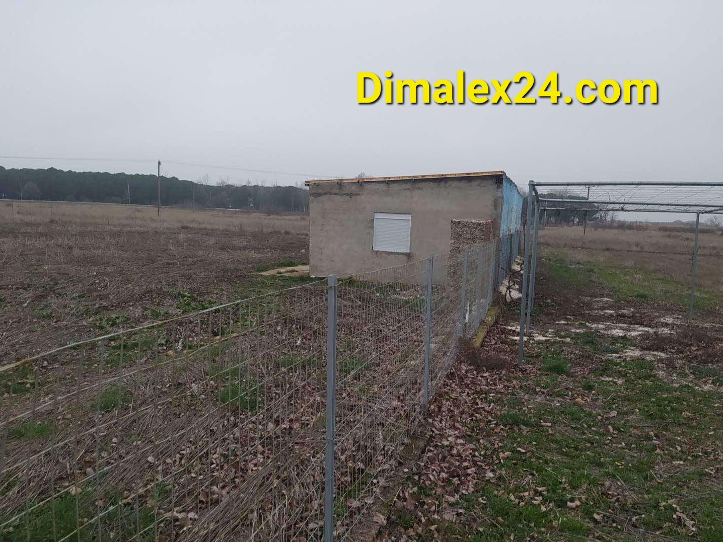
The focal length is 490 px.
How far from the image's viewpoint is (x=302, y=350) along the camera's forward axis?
2.78 metres

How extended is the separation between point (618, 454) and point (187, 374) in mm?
4412

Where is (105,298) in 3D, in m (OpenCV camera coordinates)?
(-5.56, 0.59, 10.65)

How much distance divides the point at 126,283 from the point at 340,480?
35.7ft

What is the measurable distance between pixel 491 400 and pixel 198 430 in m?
4.56

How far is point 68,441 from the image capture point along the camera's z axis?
65.8 inches

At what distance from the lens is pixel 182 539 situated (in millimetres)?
2017

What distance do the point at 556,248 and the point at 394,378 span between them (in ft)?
108

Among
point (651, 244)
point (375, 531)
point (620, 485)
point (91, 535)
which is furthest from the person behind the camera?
point (651, 244)

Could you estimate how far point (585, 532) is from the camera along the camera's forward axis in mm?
3469

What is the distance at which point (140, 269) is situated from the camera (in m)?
15.4

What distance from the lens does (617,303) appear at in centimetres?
1319

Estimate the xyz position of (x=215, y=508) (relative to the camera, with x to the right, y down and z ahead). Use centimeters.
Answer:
(-64, 105, 215)

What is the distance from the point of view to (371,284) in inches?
154

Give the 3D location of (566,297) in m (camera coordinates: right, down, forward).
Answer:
(5.93, 0.77, 13.97)

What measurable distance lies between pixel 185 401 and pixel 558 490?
3351 mm

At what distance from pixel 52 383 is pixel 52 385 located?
72 cm

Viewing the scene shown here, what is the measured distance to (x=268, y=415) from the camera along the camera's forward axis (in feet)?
8.02

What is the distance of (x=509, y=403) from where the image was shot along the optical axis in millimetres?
5833

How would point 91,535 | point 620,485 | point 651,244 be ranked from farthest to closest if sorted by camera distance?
point 651,244 → point 620,485 → point 91,535

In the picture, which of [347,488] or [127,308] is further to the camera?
[127,308]

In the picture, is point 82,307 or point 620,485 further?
point 82,307

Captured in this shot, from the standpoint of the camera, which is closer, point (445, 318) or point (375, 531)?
point (375, 531)
